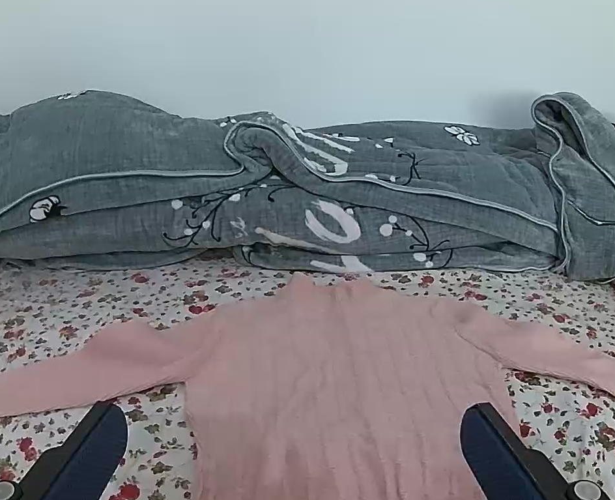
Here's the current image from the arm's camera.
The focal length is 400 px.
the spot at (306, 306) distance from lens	584 millimetres
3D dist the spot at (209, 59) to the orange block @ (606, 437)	not in view
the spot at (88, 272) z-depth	688 millimetres
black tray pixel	not found
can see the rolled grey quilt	yes
